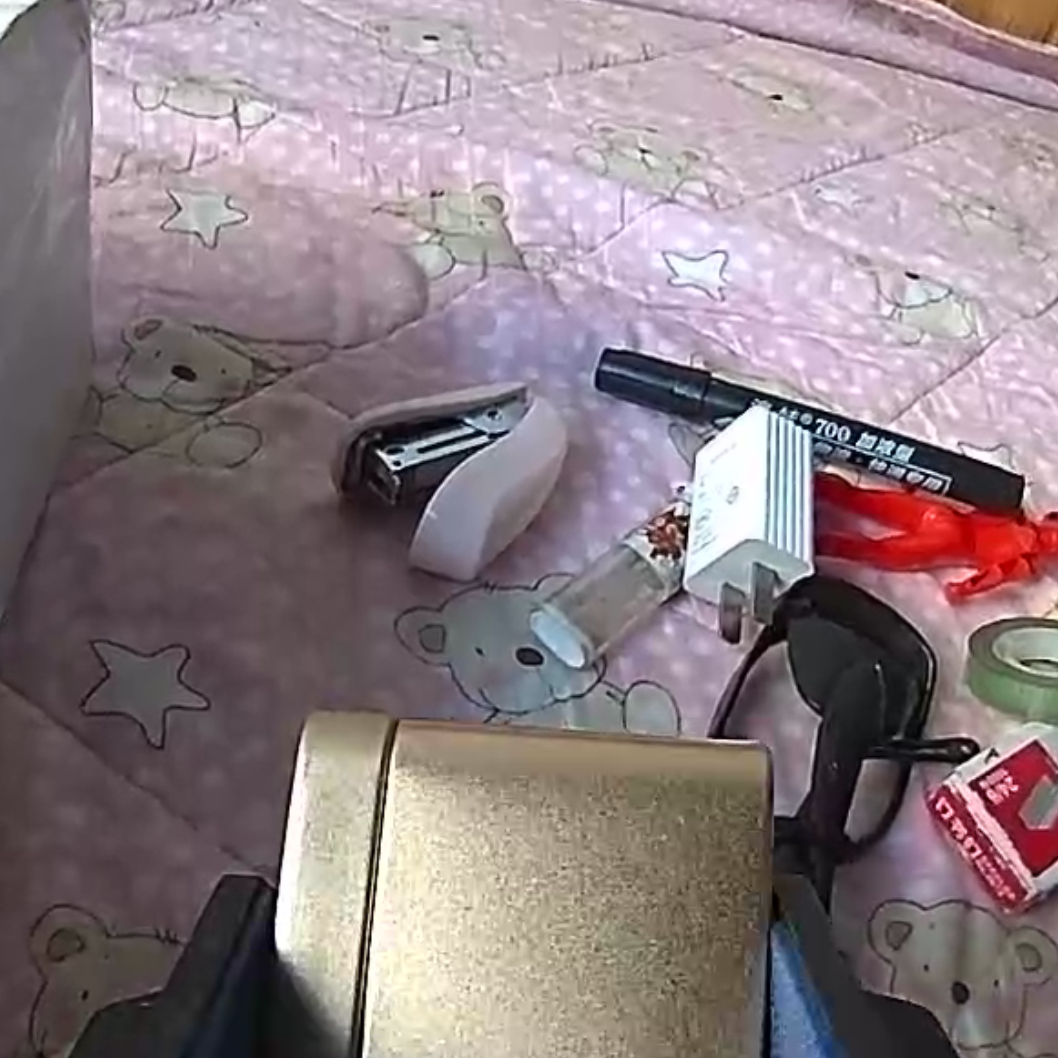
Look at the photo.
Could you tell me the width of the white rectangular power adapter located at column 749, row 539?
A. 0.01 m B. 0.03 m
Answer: B
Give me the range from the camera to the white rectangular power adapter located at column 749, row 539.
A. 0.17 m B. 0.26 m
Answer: B
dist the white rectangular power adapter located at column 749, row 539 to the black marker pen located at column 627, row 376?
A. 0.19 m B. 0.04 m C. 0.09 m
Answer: C
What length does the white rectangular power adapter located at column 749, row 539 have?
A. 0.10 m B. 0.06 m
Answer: B
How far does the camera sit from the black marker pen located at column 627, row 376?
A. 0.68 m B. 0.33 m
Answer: B
